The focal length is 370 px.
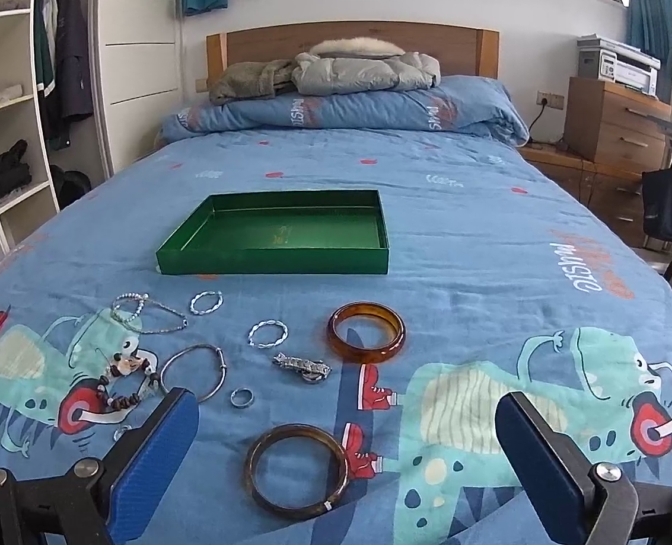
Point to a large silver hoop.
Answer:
(194,373)

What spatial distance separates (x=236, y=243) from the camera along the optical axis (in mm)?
519

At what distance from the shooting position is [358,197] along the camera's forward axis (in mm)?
610

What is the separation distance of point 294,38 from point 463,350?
1.875 m

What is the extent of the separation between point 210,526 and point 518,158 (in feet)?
4.257

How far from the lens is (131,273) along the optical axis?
45.8cm

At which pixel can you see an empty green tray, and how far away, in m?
(274, 262), 0.434 m

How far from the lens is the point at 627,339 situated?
0.307 meters

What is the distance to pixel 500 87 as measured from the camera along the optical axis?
1430 mm

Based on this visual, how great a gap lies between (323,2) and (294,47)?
303mm

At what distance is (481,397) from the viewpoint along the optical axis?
0.275 metres

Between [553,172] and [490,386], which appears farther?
[553,172]

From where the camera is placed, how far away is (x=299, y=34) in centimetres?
161.5

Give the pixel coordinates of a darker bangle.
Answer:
(296, 471)

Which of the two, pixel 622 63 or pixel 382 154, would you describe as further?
pixel 622 63

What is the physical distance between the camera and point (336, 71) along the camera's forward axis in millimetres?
1303

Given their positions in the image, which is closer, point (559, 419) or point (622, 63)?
point (559, 419)

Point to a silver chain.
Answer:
[144, 313]

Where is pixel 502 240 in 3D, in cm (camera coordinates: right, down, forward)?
(25.3, -5.0, 51.8)

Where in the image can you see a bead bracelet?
(126, 387)

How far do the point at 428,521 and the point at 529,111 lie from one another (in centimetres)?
208.1

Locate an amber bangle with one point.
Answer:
[366, 332]

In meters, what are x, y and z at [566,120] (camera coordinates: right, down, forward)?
(1.286, -0.874, 1.632)
